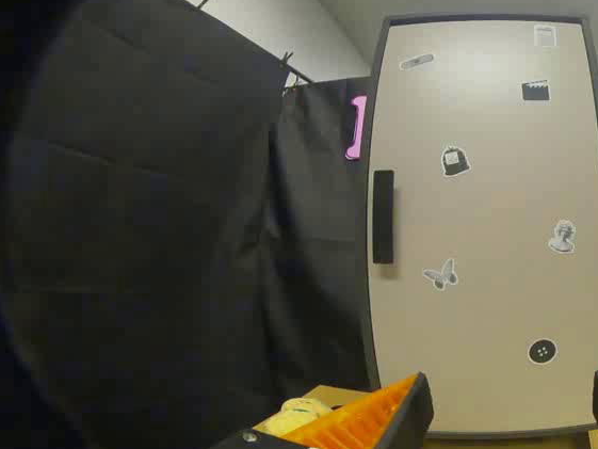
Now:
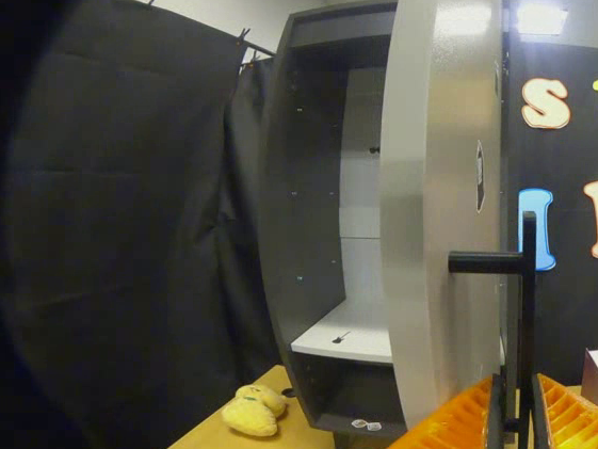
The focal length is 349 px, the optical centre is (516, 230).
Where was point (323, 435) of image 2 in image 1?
hidden
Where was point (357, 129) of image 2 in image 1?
hidden
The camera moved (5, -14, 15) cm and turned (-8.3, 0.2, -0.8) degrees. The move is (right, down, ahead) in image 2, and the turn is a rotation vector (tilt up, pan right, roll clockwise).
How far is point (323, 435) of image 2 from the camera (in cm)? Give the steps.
Same point in image 1: hidden, so can't triangulate
Estimated depth ≈ 55.7 cm
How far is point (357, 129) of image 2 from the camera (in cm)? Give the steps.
Same point in image 1: hidden, so can't triangulate
Estimated depth ≈ 71.9 cm
